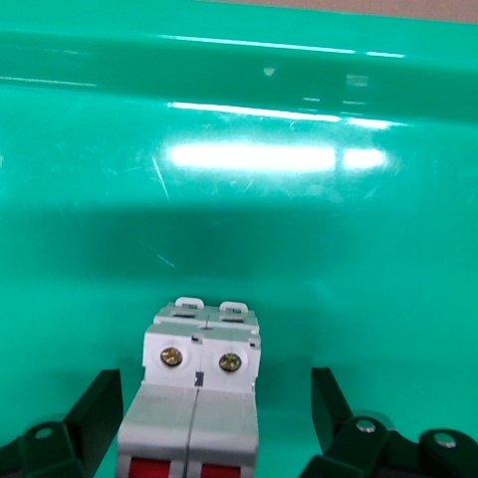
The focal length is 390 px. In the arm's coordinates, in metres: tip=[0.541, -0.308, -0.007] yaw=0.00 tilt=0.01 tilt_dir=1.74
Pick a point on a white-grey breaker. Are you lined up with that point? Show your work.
White-grey breaker: pixel (197, 393)
Spot straight below the gripper: (215, 380)
Error right in the picture ≈ -0.003 m
Error up in the picture ≈ 0.019 m (measured parallel to the ground, though from here the point appears below the landing spot)
Picture right, in the arm's axes = (cos(yaw), sin(yaw)) = (cos(0.00), sin(0.00)) = (1.000, 0.000)
Picture up, in the arm's axes = (-sin(yaw), cos(yaw)) = (0.000, 1.000)
Move = error right × picture right + error up × picture up = -0.003 × (1.000, 0.000) + 0.019 × (0.000, 1.000) = (-0.003, 0.019) m
New position = tip + move = (0.541, -0.308) + (-0.003, 0.019) = (0.538, -0.289) m
Distance to move = √((-0.003)² + 0.019²) = 0.019 m
Lined up (within 0.02 m)? 0.019 < 0.02, so yes
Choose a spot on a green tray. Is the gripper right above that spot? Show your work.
Green tray: pixel (239, 199)
Spot straight below the gripper: (215, 380)
Error right in the picture ≈ 0.011 m
Error up in the picture ≈ 0.077 m
Picture right, in the arm's axes = (cos(yaw), sin(yaw)) = (cos(0.00), sin(0.00)) = (1.000, 0.000)
Picture up, in the arm's axes = (-sin(yaw), cos(yaw)) = (0.000, 1.000)
Move = error right × picture right + error up × picture up = 0.011 × (1.000, 0.000) + 0.077 × (0.000, 1.000) = (0.011, 0.077) m
New position = tip + move = (0.541, -0.308) + (0.011, 0.077) = (0.552, -0.231) m
Distance to move = √(0.011² + 0.077²) = 0.078 m
Lined up (within 0.02 m)? 0.078 ≥ 0.02, so no
